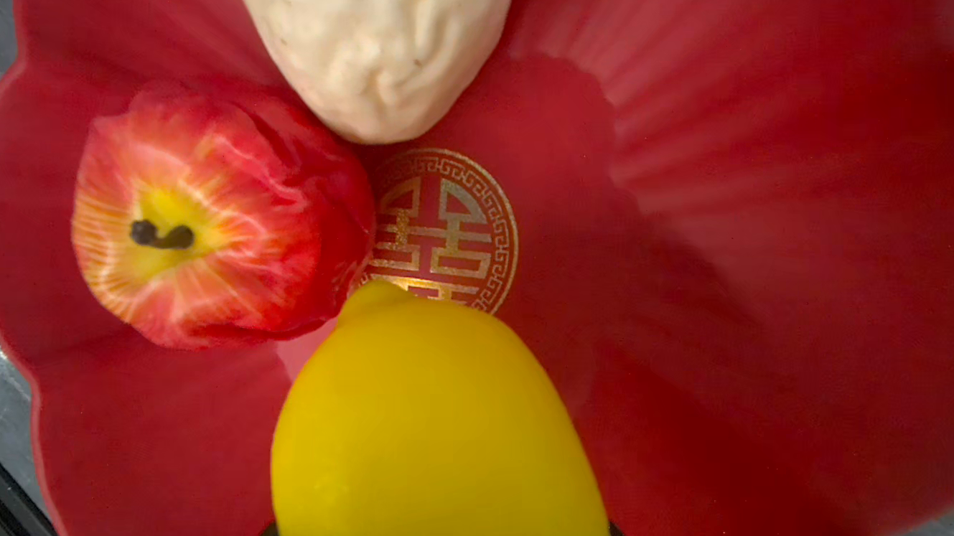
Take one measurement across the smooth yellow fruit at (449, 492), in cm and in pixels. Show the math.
Actual span ≈ 5.3 cm
Opposite edges: (272, 492), (599, 492)
Span in pixels = 599 − 272 = 327 px
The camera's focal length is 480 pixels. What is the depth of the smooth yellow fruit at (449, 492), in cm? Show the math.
Distance from the camera = focal length × actual span / span in pixels = 480 × 5.3 / 327 = 7.8 cm
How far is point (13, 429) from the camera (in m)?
0.22
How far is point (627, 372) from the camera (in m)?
0.14
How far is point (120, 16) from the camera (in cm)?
14.2
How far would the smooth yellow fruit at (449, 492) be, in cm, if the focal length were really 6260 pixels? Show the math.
Distance from the camera = focal length × actual span / span in pixels = 6260 × 5.3 / 327 = 101.5 cm
